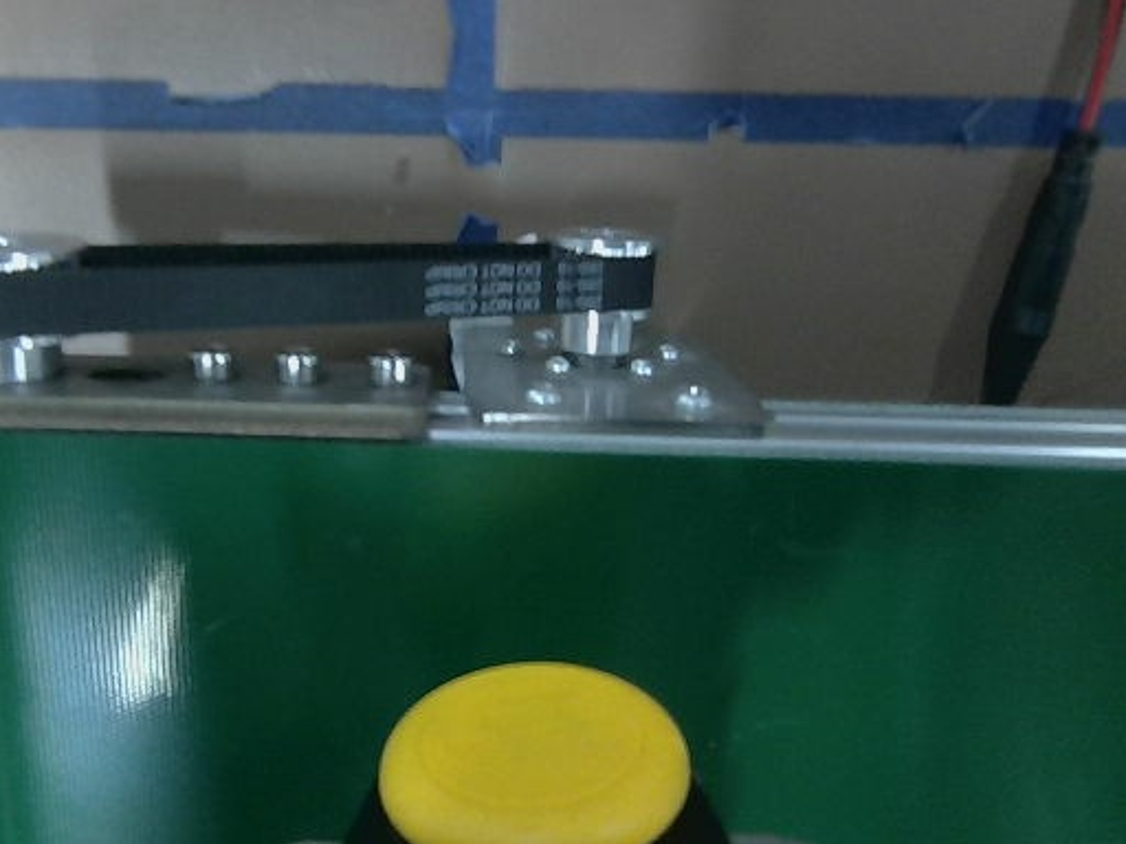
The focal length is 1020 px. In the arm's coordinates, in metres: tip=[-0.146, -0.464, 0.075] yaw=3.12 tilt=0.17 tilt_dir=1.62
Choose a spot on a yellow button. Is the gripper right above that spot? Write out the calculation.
Yellow button: pixel (531, 763)
Where the gripper would land: (495, 563)
Offset right in the picture ≈ -0.003 m
Offset up in the picture ≈ 0.026 m (measured in the arm's xy plane; from this camera angle, the point appears below the landing spot)
Picture right, in the arm's axes = (cos(yaw), sin(yaw)) = (cos(3.12), sin(3.12)) = (-1.000, 0.022)
Picture up, in the arm's axes = (-sin(yaw), cos(yaw)) = (-0.022, -1.000)
Move = offset right × picture right + offset up × picture up = -0.003 × (-1.000, 0.022) + 0.026 × (-0.022, -1.000) = (0.002, -0.026) m
New position = tip + move = (-0.146, -0.464) + (0.002, -0.026) = (-0.144, -0.490) m
Length of the move = √(0.002² + (-0.026)²) = 0.026 m
Lined up (within 0.02 m)? 0.026 ≥ 0.02, so no
